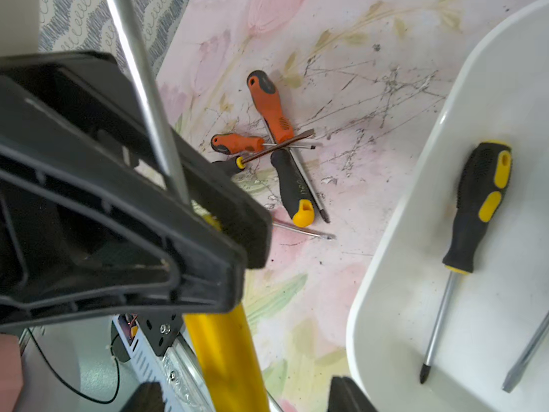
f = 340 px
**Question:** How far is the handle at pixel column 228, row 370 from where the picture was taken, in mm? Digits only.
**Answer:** 93

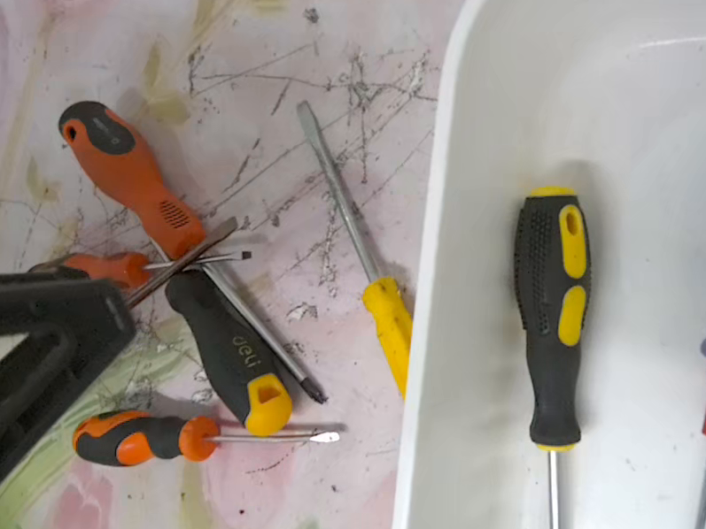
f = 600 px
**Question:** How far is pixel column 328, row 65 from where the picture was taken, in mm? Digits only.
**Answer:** 284

